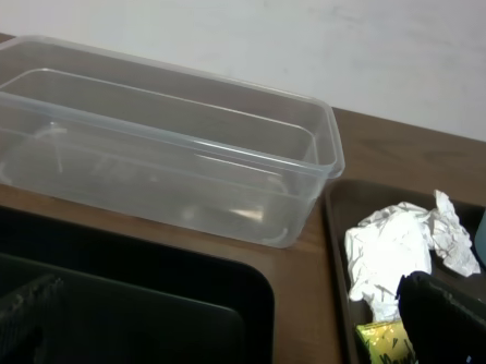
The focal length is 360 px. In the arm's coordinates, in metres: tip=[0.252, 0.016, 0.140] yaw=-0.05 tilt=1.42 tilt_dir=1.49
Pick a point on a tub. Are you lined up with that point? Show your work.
Tub: at (142, 145)
Spot straight below the gripper: below the picture
Error right in the picture ≈ -0.053 m
Error up in the picture ≈ 0.164 m
Picture right, in the arm's axes = (cos(yaw), sin(yaw)) = (cos(-0.05), sin(-0.05)) = (0.999, -0.050)
Picture up, in the arm's axes = (-sin(yaw), cos(yaw)) = (0.050, 0.999)
Move = error right × picture right + error up × picture up = -0.053 × (0.999, -0.050) + 0.164 × (0.050, 0.999) = (-0.045, 0.166) m
Goal = tip + move = (0.252, 0.016) + (-0.045, 0.166) = (0.207, 0.182) m
Length of the move = √((-0.045)² + 0.166²) = 0.172 m
Lined up (within 0.02 m)? 0.172 ≥ 0.02, so no
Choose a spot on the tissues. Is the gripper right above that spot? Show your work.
Tissues: at (392, 249)
Spot straight below the gripper: below the picture
Error right in the picture ≈ 0.161 m
Error up in the picture ≈ 0.144 m
Picture right, in the arm's axes = (cos(yaw), sin(yaw)) = (cos(-0.05), sin(-0.05)) = (0.999, -0.050)
Picture up, in the arm's axes = (-sin(yaw), cos(yaw)) = (0.050, 0.999)
Move = error right × picture right + error up × picture up = 0.161 × (0.999, -0.050) + 0.144 × (0.050, 0.999) = (0.168, 0.136) m
Goal = tip + move = (0.252, 0.016) + (0.168, 0.136) = (0.420, 0.152) m
Length of the move = √(0.168² + 0.136²) = 0.216 m
Lined up (within 0.02 m)? 0.216 ≥ 0.02, so no
